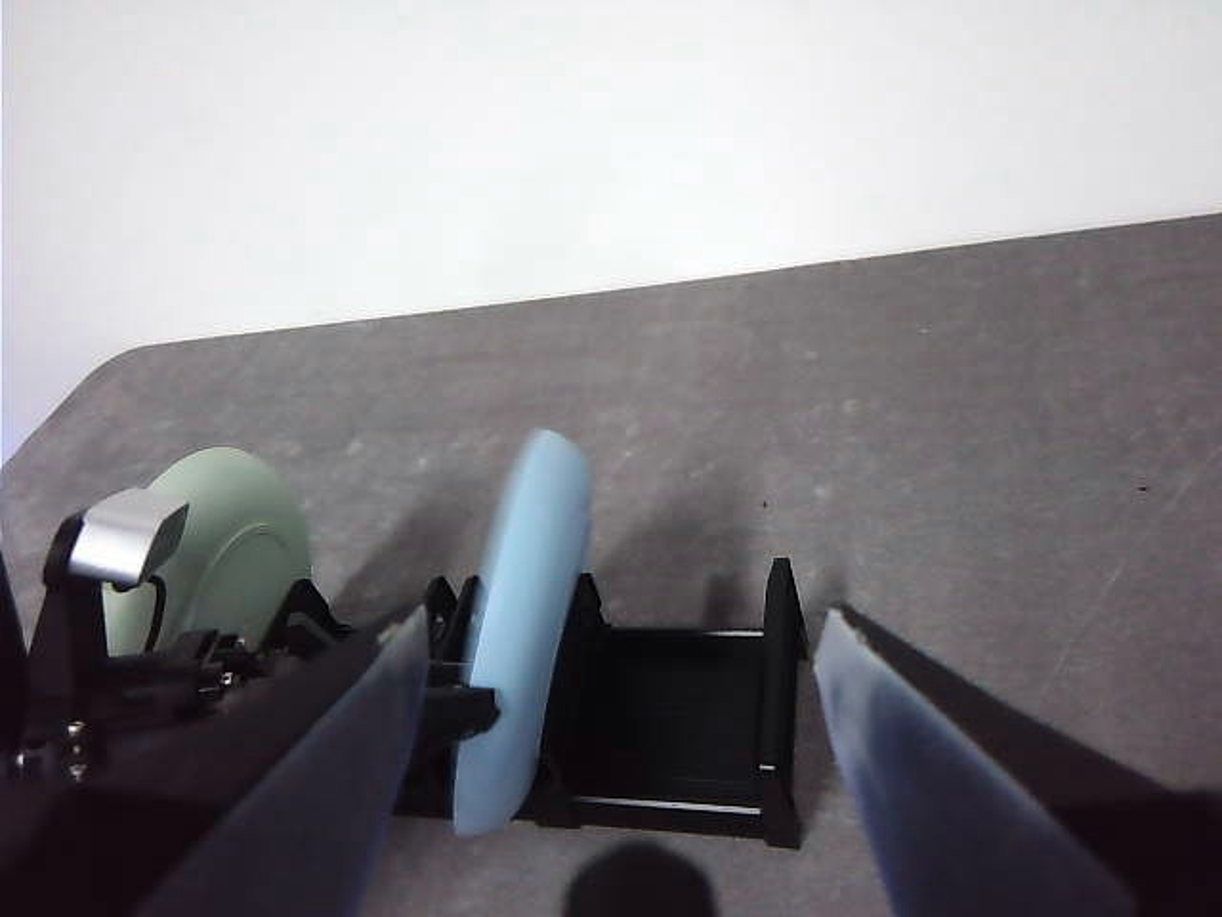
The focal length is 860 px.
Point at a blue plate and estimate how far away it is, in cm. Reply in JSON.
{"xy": [520, 612], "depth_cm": 34.5}
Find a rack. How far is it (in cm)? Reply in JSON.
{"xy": [686, 715], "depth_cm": 48.2}
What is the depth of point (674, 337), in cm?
75.6
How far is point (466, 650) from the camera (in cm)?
47.2
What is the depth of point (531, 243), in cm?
83.0
